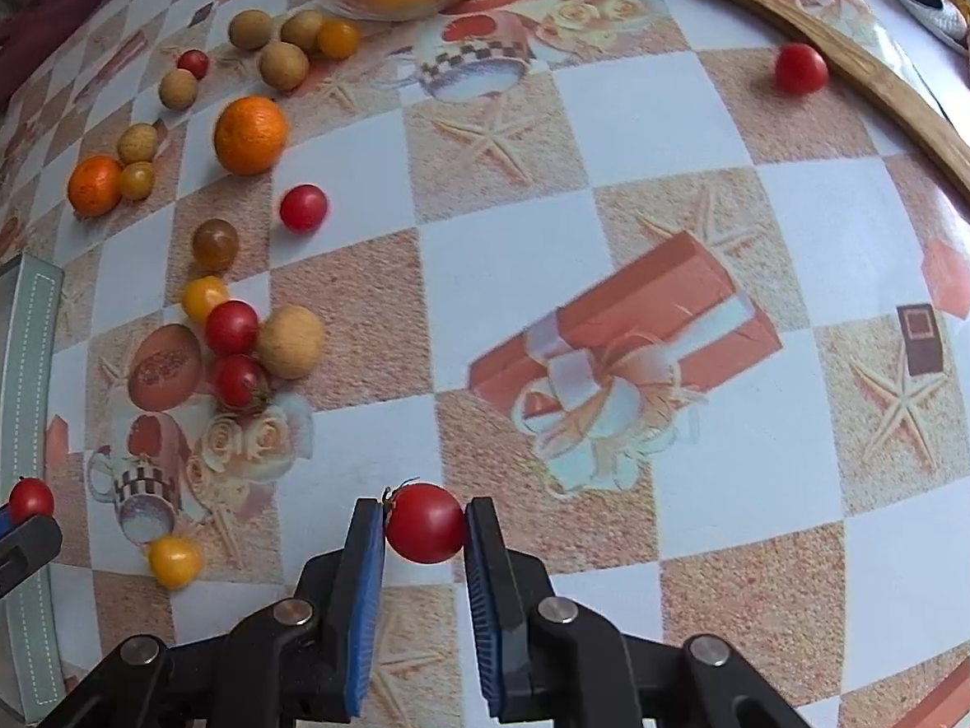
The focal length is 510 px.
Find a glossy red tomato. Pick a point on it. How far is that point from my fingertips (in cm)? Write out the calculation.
Where the fingertips would meet: pixel (424, 528), depth ~ 12.9 cm
Glossy red tomato: pixel (302, 211), depth ~ 18.3 cm
Ahead = object depth - fingertip depth = 18.3 - 12.9 = 5.4 cm
Right of the fingertips ~ -4.7 cm
Down from the fingertips ~ -10.5 cm
Total distance = sqrt(ahead**2 + right**2 + down**2) = sqrt(5.4**2 + (-4.7)**2 + (-10.5)**2) = 12.7 cm
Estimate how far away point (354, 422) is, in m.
0.176
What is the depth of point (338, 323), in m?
0.186
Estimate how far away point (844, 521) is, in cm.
11.4
